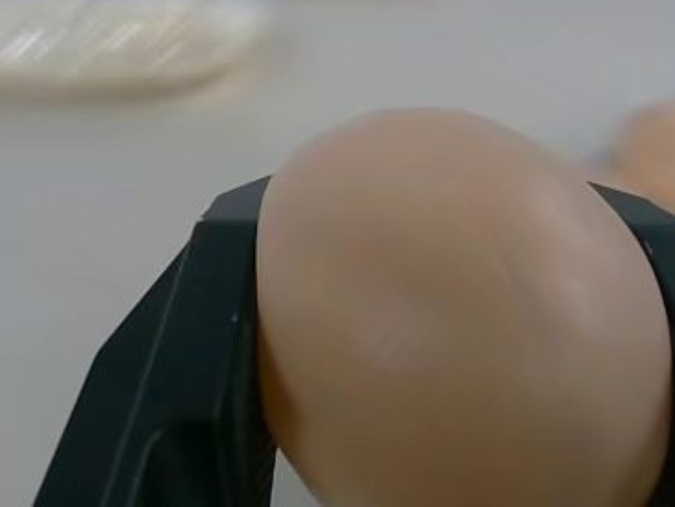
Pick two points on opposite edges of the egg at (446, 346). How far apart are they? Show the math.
True size ≈ 3.6 cm
Edges: (259, 346), (668, 346)
Size in the image = 668 − 259 = 409 px
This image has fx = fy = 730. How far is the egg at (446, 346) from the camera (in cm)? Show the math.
Distance = focal length × true size / size in the image = 730 × 3.6 / 409 = 6.4 cm
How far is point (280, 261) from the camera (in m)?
0.067
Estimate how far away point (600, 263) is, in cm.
6.4
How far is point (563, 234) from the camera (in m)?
0.064
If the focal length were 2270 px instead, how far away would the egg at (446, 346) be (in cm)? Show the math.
Distance = focal length × true size / size in the image = 2270 × 3.6 / 409 = 20.0 cm
